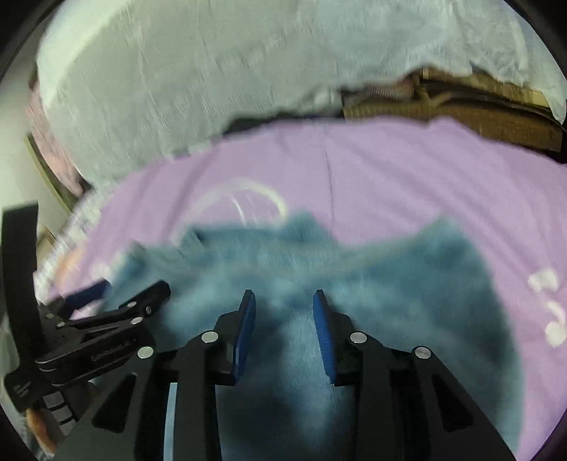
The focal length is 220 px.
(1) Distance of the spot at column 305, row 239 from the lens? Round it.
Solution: approximately 17 cm
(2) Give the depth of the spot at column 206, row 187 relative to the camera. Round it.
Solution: approximately 31 cm
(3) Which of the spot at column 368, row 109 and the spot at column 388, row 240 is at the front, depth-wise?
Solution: the spot at column 388, row 240
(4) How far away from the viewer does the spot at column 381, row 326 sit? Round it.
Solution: approximately 11 cm
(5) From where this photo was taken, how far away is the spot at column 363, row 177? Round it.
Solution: approximately 20 cm
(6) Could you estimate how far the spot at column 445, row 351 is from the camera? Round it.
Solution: approximately 8 cm
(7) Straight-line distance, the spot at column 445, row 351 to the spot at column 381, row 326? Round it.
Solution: approximately 4 cm
